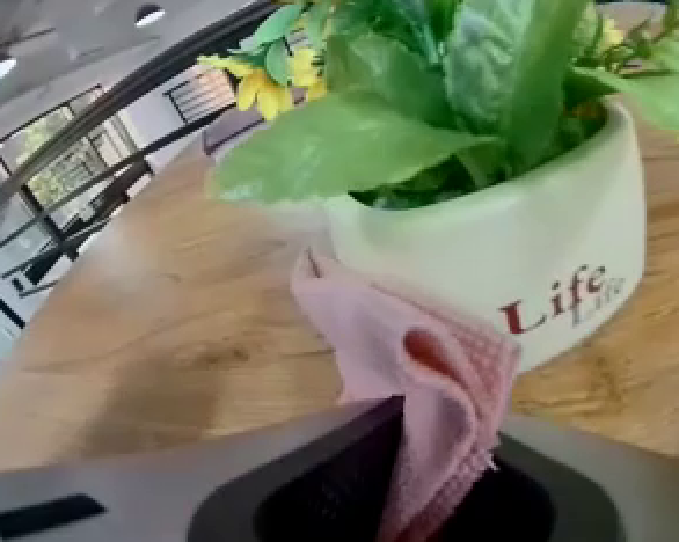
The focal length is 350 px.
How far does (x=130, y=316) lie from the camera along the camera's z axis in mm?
283

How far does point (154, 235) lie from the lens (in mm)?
385

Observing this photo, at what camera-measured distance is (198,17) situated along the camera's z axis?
4707 millimetres

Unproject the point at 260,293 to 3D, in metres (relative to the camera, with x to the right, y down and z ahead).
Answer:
(-0.049, 0.014, 0.225)

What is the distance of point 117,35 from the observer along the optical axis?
14.102 feet

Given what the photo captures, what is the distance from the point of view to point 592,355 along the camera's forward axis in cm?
10.4

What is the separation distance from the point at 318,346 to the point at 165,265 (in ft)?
0.69

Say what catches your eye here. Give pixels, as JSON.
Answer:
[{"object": "white pot", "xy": [571, 230]}, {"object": "pink cloth", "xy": [415, 383]}]

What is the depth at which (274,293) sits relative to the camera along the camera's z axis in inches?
8.63

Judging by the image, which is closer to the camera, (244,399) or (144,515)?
(144,515)

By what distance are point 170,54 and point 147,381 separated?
99.1cm

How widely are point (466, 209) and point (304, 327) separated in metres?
0.12

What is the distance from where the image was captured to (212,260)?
28.6cm

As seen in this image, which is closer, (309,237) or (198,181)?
(309,237)

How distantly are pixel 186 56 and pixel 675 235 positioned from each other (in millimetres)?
1100

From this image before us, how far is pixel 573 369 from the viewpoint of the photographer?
10.5 centimetres

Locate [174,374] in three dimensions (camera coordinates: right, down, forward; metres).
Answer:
(-0.098, 0.061, 0.207)
